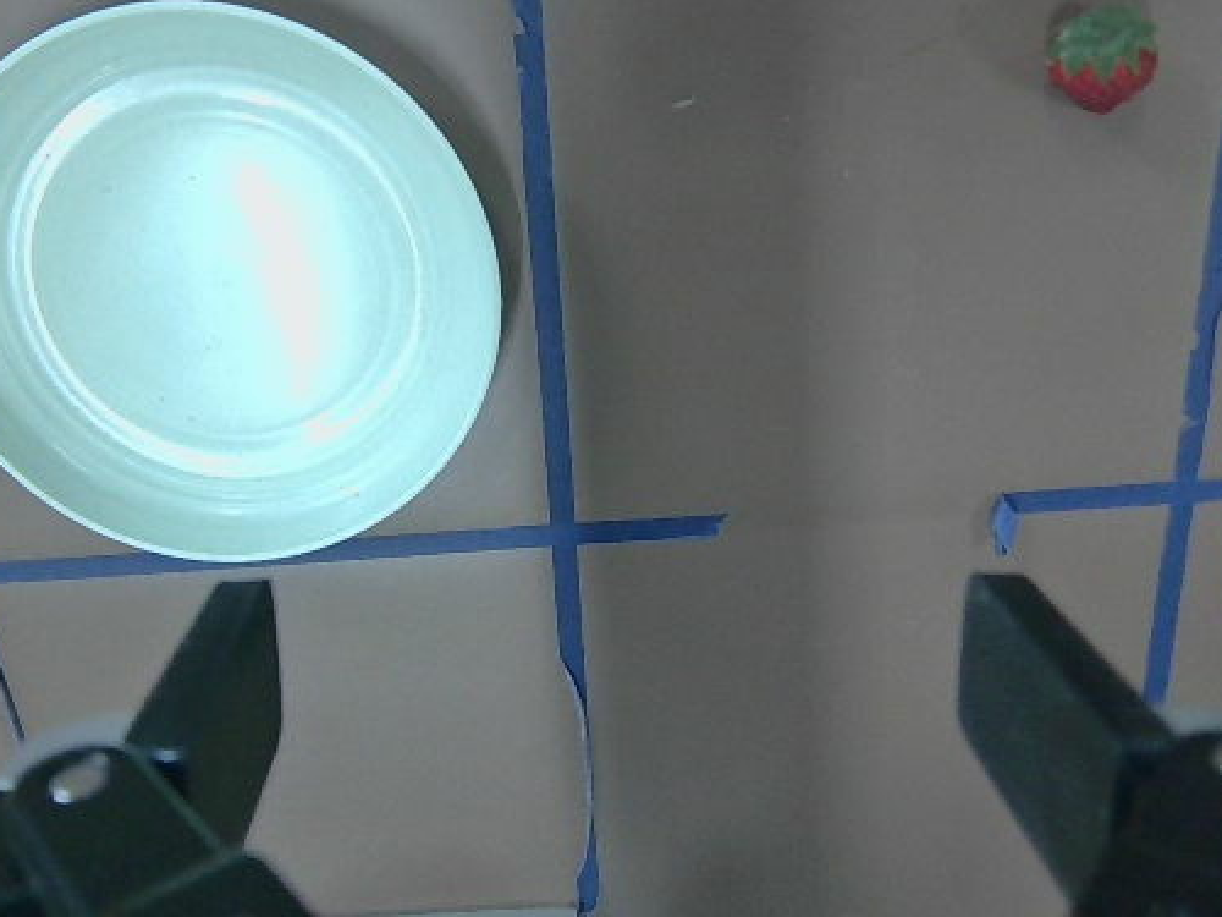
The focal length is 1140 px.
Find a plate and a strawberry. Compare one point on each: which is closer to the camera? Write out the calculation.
Plate: pixel (208, 275), depth ≈ 39.9 cm
Strawberry: pixel (1098, 50), depth ≈ 35.3 cm
Depths: 35.3 < 39.9
Answer: strawberry
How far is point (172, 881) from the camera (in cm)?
8.0
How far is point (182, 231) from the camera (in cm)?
39.4
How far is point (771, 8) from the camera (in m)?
0.374
